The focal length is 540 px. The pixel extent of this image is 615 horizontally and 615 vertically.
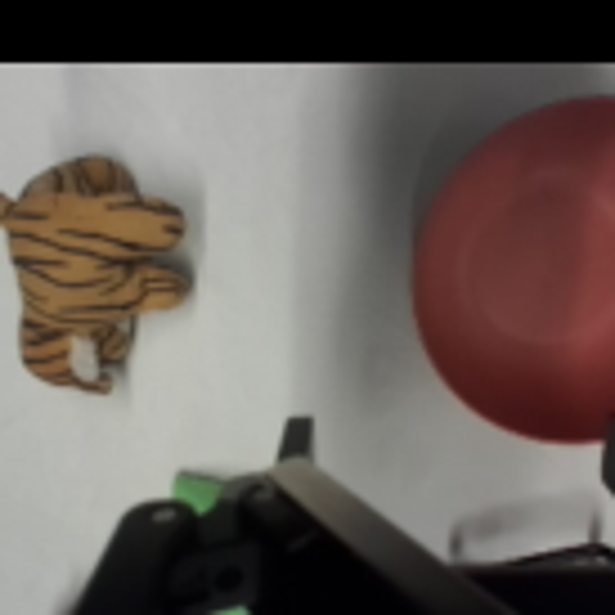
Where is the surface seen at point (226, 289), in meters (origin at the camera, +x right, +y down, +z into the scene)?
(-0.051, -0.011, 0.352)

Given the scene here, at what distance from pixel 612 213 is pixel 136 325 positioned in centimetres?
30.4

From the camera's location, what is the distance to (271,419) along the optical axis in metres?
0.362

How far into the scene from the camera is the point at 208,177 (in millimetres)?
344

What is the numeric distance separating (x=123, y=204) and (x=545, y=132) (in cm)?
22.0

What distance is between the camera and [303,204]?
0.340 m

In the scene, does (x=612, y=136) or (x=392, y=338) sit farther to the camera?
(x=392, y=338)

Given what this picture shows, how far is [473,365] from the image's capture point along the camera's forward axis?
313 millimetres

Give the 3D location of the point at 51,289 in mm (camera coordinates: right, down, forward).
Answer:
(-132, -9, 295)

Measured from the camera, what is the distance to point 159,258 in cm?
35.5

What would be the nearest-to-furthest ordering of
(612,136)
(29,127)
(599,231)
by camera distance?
1. (612,136)
2. (599,231)
3. (29,127)

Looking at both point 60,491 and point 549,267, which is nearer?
point 549,267

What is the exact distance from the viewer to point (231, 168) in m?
0.342

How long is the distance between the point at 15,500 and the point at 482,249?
362 mm

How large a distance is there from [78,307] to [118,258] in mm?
35

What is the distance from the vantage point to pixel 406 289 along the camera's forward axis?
0.339 metres

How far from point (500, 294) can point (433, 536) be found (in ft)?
0.570

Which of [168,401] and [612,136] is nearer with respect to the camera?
[612,136]

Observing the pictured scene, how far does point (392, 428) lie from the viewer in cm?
35.3

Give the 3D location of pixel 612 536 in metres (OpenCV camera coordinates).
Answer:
(0.209, 0.157, 0.345)

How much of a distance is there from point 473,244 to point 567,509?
0.192 metres

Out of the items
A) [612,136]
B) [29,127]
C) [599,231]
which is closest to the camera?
[612,136]

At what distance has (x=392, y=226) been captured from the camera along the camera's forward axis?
0.335 metres
